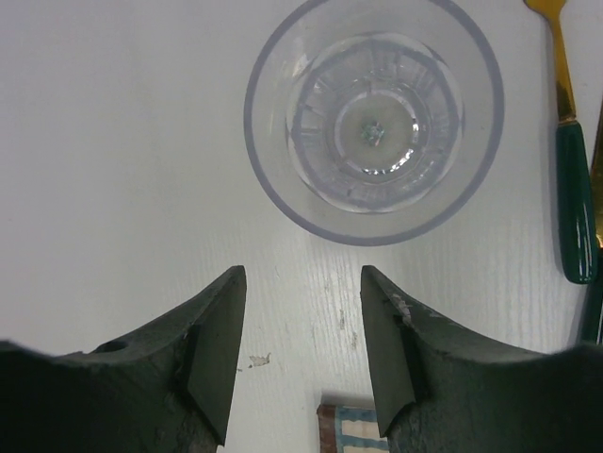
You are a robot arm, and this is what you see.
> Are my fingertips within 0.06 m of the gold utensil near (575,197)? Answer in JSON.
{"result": false}
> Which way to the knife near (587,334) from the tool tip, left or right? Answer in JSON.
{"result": "right"}
